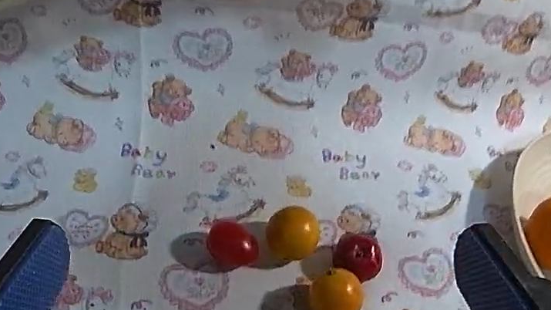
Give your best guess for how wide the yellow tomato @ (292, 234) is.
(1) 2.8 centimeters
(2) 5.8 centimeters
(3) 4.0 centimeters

(1)

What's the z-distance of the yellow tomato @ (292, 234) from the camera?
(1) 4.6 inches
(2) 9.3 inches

(2)

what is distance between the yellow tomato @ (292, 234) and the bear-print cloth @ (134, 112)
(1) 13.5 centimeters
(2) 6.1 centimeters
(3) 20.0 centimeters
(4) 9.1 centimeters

(1)

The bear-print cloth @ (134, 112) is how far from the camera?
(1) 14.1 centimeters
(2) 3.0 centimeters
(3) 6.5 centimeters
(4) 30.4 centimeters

(4)

